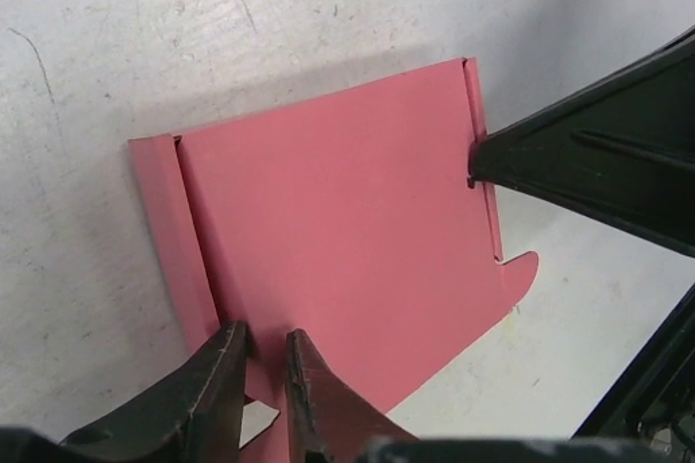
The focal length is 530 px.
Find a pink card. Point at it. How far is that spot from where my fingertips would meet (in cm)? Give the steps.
Where the fingertips would meet: at (264, 338), depth ≈ 14.9 cm
Pink card: at (325, 216), depth ≈ 16.1 cm
Forward = object depth − fingertip depth = 16.1 − 14.9 = 1.2 cm
Right of the fingertips ≈ 1.8 cm
Down from the fingertips ≈ -3.5 cm
Straight-line distance = √(forward² + right² + down²) = √(1.2² + 1.8² + (-3.5)²) = 4.1 cm
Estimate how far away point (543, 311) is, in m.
0.28
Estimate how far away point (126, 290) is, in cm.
16.1
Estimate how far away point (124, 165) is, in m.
0.16
